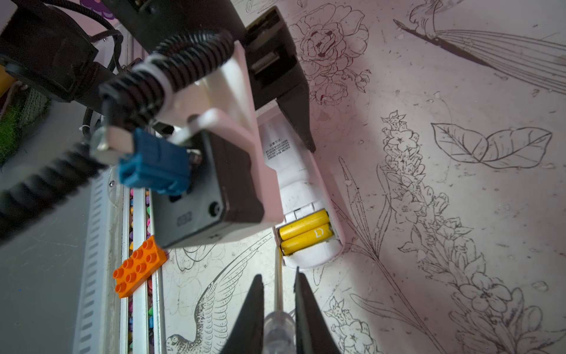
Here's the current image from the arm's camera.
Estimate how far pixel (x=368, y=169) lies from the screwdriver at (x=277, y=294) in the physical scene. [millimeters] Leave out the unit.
129
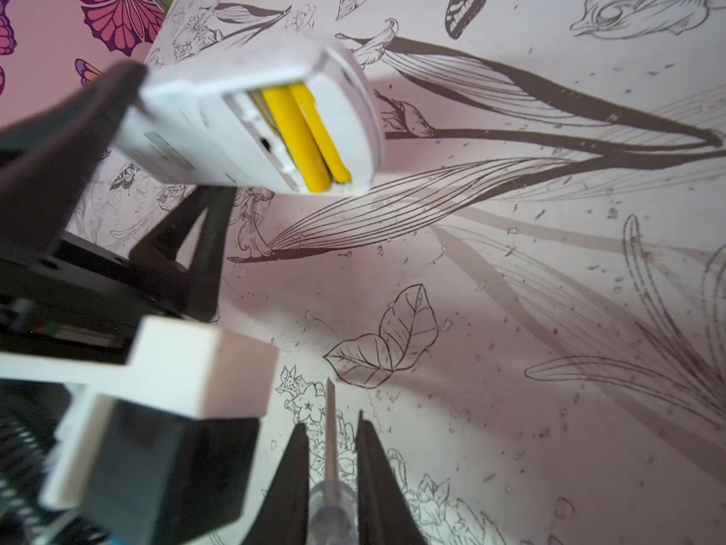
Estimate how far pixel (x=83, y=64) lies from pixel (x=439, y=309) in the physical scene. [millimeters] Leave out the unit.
663
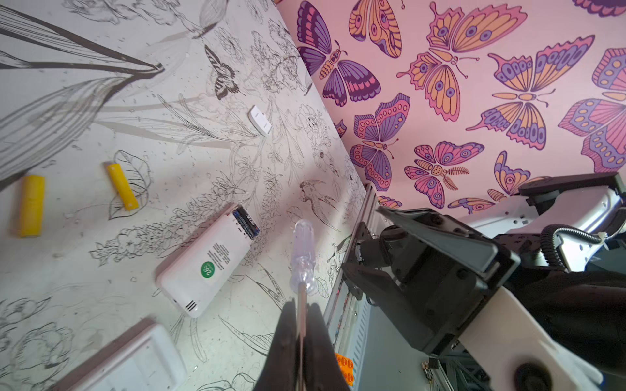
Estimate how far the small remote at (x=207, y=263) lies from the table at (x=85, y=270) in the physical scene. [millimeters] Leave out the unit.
95
